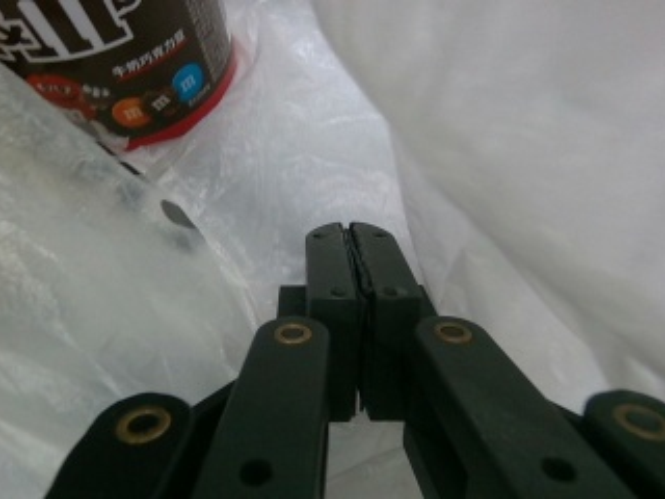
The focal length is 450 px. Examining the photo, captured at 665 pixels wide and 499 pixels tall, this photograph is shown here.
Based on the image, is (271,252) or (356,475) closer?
(356,475)

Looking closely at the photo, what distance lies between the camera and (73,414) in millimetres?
89

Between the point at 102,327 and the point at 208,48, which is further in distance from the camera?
the point at 208,48

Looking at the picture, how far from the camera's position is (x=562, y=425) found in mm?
53

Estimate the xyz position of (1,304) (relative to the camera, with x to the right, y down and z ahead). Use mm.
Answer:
(-72, 12, 95)

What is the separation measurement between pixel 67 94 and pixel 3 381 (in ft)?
0.221

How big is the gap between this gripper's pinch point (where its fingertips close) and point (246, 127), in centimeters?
5.2

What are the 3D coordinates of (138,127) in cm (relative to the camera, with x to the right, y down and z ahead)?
(-5.3, -3.3, 12.2)

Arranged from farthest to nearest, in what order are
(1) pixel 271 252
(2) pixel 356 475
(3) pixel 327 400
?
(1) pixel 271 252 > (2) pixel 356 475 > (3) pixel 327 400

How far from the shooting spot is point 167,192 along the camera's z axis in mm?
113

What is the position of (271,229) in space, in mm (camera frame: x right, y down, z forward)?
(-15, -5, 111)

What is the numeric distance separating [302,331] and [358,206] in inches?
2.07

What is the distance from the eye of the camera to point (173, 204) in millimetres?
111

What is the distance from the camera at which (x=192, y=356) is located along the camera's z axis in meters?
0.093

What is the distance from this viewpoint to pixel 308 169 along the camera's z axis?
0.122m

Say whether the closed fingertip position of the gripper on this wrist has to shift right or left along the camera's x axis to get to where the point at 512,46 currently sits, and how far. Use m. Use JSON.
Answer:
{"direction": "right", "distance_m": 0.054}

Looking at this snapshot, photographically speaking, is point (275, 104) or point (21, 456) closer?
point (21, 456)

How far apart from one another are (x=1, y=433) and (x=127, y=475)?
0.059 metres

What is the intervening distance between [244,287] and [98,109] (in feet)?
0.199

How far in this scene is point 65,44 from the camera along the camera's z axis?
3.73 inches

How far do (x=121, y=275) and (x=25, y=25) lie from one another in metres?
0.055

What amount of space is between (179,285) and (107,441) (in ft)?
0.163

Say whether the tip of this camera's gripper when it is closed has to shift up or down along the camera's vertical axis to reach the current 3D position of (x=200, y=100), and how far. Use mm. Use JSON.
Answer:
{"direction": "up", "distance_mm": 49}

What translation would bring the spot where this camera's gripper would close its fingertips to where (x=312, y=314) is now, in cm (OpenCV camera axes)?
(-0.9, 0.5, -3.4)

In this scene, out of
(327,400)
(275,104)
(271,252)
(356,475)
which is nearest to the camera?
(327,400)

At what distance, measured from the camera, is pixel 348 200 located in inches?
4.63

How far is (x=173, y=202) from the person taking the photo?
0.366ft
